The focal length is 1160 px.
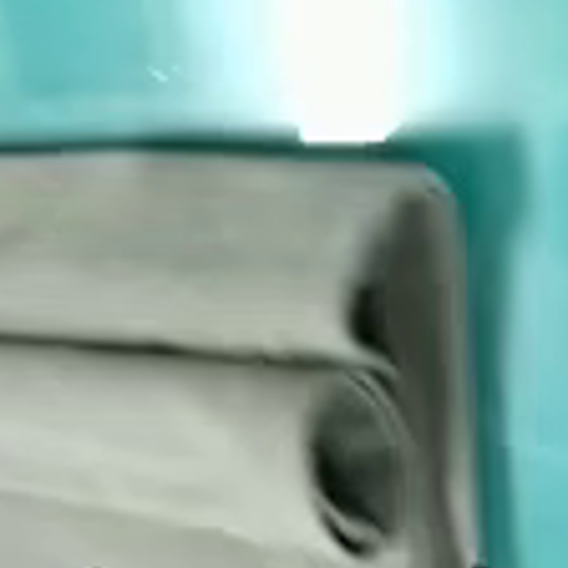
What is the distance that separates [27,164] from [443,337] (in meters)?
0.10

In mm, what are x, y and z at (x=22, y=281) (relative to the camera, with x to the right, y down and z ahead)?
(-63, -1, 280)

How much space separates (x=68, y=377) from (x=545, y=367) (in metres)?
0.11

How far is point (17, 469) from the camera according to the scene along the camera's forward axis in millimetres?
293

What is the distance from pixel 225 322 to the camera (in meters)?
0.26

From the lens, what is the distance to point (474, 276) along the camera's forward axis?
0.25 meters

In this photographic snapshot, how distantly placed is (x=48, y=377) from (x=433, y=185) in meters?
0.10

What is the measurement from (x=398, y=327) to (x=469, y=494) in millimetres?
44

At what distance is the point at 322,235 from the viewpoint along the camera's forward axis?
0.25 m

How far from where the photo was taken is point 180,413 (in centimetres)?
26.3

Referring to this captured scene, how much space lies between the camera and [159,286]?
265 mm

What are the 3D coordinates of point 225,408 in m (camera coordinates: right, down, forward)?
(-0.013, 0.028, 0.258)

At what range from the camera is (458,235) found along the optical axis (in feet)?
0.80

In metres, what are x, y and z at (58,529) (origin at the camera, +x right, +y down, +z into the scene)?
(-0.061, 0.066, 0.305)

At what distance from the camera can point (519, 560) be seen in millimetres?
264

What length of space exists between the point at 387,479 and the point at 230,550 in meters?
0.05

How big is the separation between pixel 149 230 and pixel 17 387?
0.173 ft

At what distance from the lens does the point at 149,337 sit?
271 millimetres
